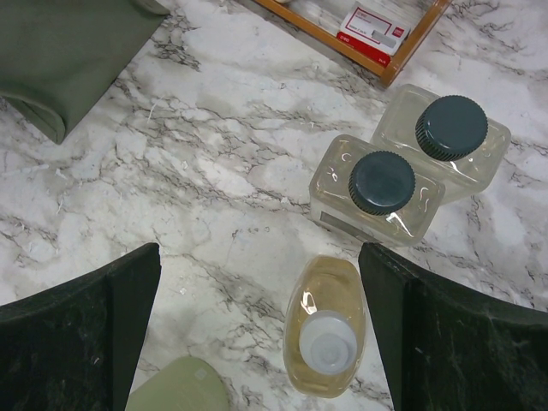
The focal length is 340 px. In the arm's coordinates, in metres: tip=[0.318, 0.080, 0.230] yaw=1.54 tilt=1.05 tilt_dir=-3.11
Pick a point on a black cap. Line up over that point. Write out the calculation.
Black cap: pixel (381, 184)
Going straight down, the gripper lands at: (288, 258)
Gap right in the picture: about 0.062 m
Gap up in the picture: about 0.035 m
Picture right, in the arm's axes = (cos(yaw), sin(yaw)) = (cos(1.54), sin(1.54)) = (0.031, 1.000)
Picture up, in the arm's axes = (-sin(yaw), cos(yaw)) = (-1.000, 0.031)
Move = gap right * picture right + gap up * picture up = 0.062 * (0.031, 1.000) + 0.035 * (-1.000, 0.031) = (-0.033, 0.063) m
Goal = tip + move = (0.318, 0.080) + (-0.033, 0.063) = (0.285, 0.143) m
Distance to move = sqrt((-0.033)^2 + 0.063^2) = 0.071 m
Lined up before moving (within 0.02 m)? 0.071 >= 0.02, so no
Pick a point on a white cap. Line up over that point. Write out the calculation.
White cap: pixel (328, 342)
Going straight down, the gripper lands at: (288, 258)
Gap right in the picture: about 0.029 m
Gap up in the picture: about -0.046 m
Picture right, in the arm's axes = (cos(yaw), sin(yaw)) = (cos(1.54), sin(1.54)) = (0.031, 1.000)
Picture up, in the arm's axes = (-sin(yaw), cos(yaw)) = (-1.000, 0.031)
Move = gap right * picture right + gap up * picture up = 0.029 * (0.031, 1.000) + (-0.046) * (-1.000, 0.031) = (0.047, 0.028) m
Goal = tip + move = (0.318, 0.080) + (0.047, 0.028) = (0.365, 0.108) m
Distance to move = sqrt(0.047^2 + 0.028^2) = 0.055 m
Lined up before moving (within 0.02 m)? 0.055 >= 0.02, so no
